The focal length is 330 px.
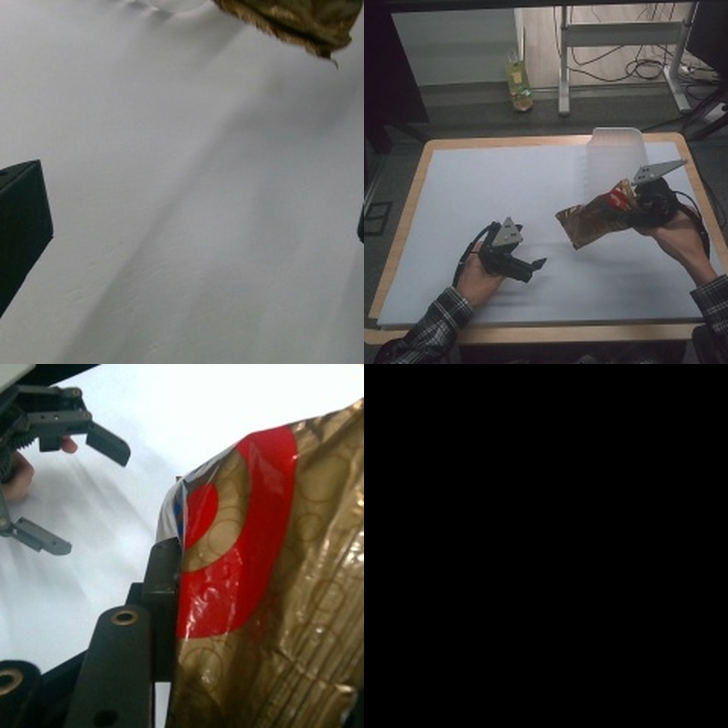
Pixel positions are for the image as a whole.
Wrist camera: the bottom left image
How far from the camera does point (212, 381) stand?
1.376ft

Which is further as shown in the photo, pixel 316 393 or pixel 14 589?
pixel 316 393

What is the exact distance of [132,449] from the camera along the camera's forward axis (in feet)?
1.21

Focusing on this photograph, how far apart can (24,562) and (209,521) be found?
10.90 inches

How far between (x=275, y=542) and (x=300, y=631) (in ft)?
0.06

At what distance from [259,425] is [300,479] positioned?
1.094 ft

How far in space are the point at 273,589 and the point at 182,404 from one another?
0.39 meters

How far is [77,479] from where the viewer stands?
1.161ft

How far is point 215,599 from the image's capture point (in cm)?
6.9

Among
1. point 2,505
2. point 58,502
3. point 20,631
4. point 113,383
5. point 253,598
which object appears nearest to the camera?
point 253,598

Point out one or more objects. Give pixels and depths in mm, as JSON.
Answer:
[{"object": "bag", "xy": [322, 554], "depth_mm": 54}]

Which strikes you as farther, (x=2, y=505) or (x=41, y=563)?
(x=41, y=563)

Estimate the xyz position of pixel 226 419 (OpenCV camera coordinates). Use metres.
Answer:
(0.051, -0.145, 0.376)

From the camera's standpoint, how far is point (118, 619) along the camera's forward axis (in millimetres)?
82

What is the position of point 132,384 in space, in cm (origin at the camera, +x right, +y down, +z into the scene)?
(-6.6, -21.6, 44.0)

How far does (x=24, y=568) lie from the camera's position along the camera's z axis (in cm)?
30.1

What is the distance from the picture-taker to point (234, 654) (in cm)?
6.7

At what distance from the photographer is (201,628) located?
0.07m
